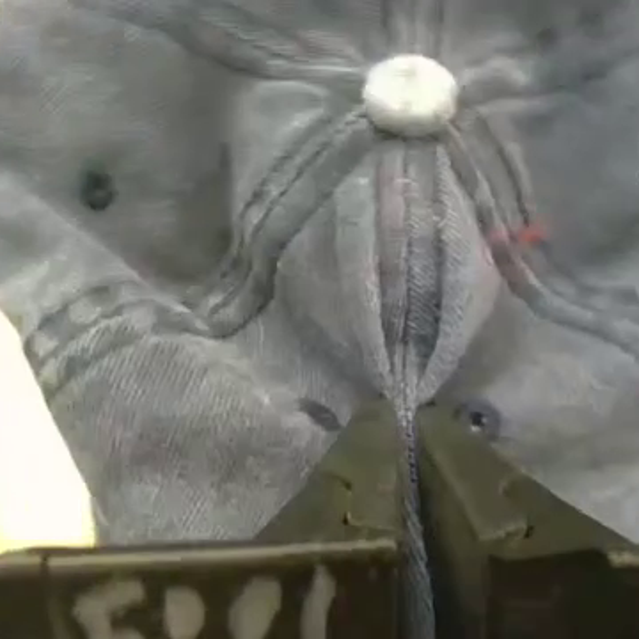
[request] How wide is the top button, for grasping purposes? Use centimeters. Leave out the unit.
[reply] 2.1
